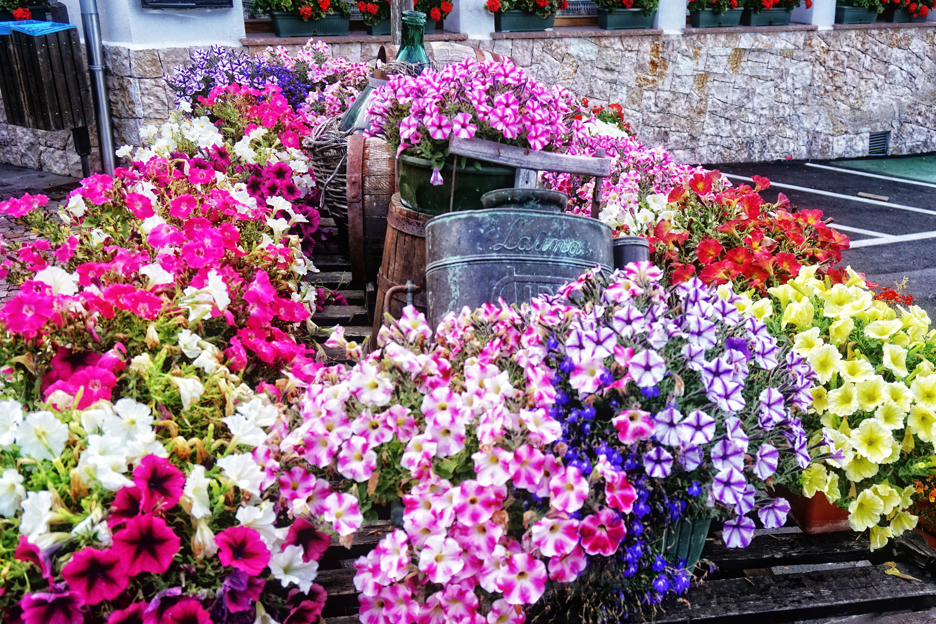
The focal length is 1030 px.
Given the terracotta flower pot seen at x=815, y=513 and the wicker basket seen at x=330, y=171, the farther one from the lens is the wicker basket.
The scene depth at the green plastic pot seen at x=443, y=193 is 2.22 meters.
The wooden barrel seen at x=368, y=203 sits 2.58 meters from the camera.
